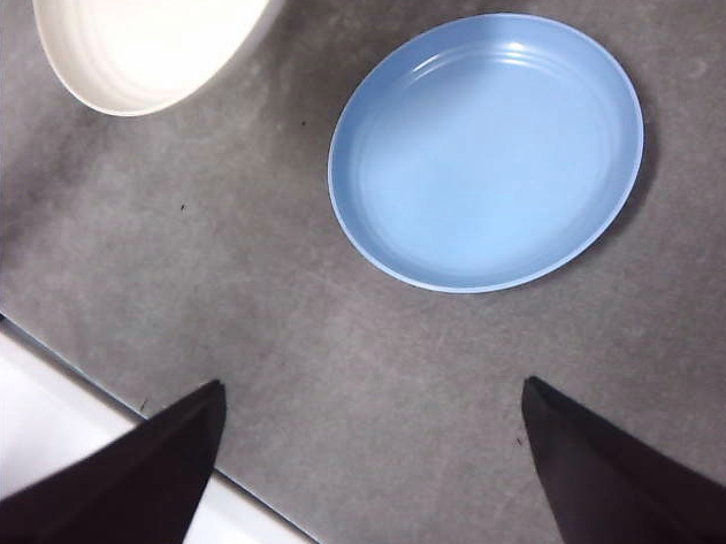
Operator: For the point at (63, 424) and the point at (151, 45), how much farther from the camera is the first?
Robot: How much farther the point at (63, 424) is than the point at (151, 45) from the camera: 6.4 cm.
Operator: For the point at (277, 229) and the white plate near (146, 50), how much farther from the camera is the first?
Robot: How much farther the point at (277, 229) is than the white plate near (146, 50) from the camera: 5.6 cm.
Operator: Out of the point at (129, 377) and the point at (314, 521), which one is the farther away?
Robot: Comparing how far the point at (129, 377) and the point at (314, 521) are from the camera, the farther is the point at (129, 377).
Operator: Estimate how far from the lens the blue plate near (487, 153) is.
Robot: From the lens, the blue plate near (487, 153) is about 35.2 cm away.
